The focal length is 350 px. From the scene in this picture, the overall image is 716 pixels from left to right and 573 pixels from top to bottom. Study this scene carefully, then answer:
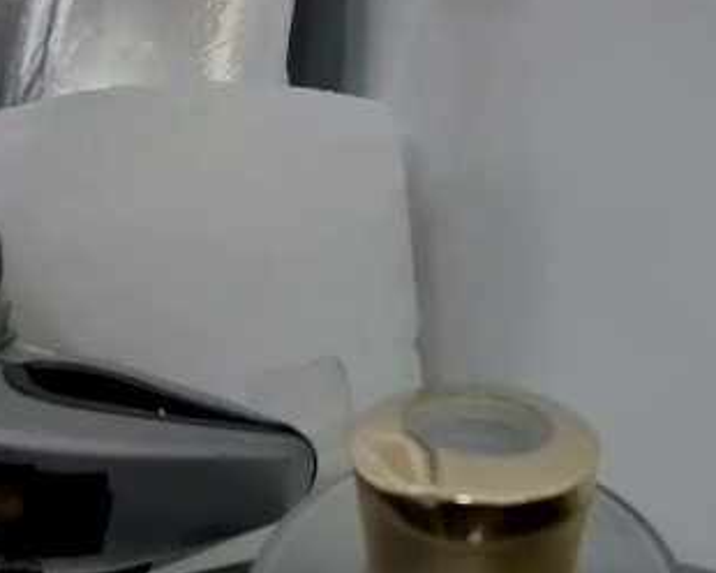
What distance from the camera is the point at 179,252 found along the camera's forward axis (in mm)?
177

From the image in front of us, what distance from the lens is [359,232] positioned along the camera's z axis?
211 millimetres

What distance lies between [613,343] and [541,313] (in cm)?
3.7

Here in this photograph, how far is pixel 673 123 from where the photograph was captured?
9.0 cm

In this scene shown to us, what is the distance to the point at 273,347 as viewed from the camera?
189 millimetres

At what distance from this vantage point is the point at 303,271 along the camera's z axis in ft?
0.65

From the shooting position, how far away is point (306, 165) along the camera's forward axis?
202mm

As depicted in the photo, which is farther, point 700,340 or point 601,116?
point 601,116

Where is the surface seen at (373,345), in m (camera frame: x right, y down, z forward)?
(0.008, 0.035, 0.210)

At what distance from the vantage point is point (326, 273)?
203 mm

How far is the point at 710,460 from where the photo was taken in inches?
2.75

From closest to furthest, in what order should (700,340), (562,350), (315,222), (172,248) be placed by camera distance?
(700,340), (562,350), (172,248), (315,222)

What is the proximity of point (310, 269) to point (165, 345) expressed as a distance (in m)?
0.08

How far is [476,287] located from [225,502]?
149 mm

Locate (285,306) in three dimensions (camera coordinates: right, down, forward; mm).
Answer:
(-38, 10, 194)

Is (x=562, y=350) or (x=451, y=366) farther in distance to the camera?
(x=451, y=366)

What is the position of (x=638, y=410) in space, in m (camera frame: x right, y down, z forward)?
(0.106, 0.043, 0.099)

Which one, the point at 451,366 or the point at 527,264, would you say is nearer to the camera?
the point at 527,264

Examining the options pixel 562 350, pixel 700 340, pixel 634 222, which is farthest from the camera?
pixel 562 350

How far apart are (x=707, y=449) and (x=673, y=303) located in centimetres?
5.6

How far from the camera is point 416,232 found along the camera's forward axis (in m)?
0.22

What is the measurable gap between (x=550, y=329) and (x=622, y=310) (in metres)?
0.04

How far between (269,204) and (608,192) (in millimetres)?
159
